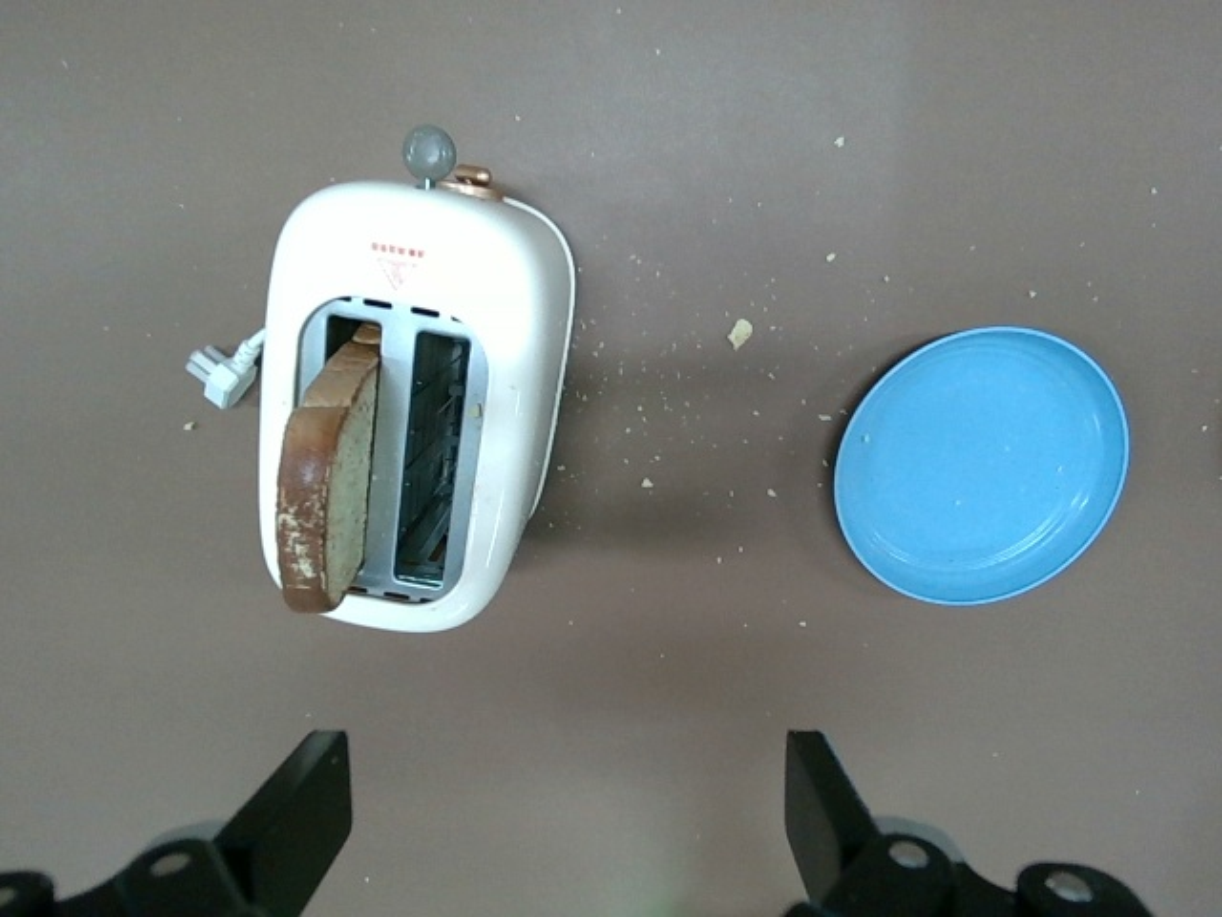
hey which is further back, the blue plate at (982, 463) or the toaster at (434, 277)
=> Farther: the blue plate
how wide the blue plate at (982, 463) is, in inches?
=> About 7.7in across.
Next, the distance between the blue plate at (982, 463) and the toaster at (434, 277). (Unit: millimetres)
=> They're about 396mm apart.
